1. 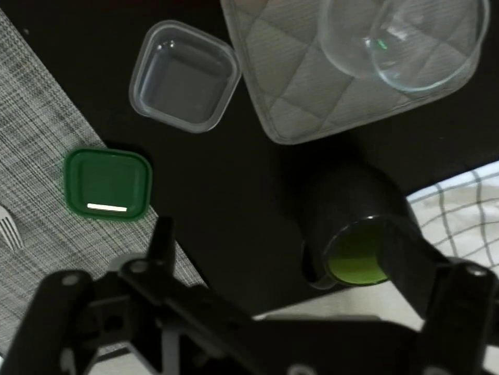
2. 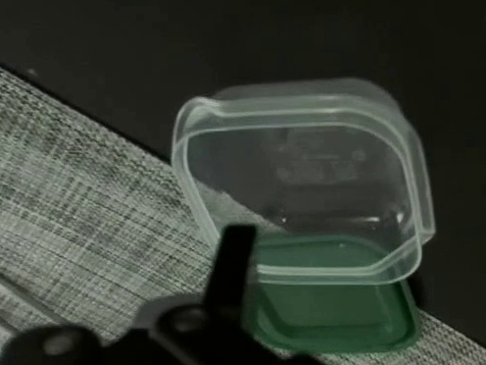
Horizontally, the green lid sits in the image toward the right.
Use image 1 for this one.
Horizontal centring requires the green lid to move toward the right.
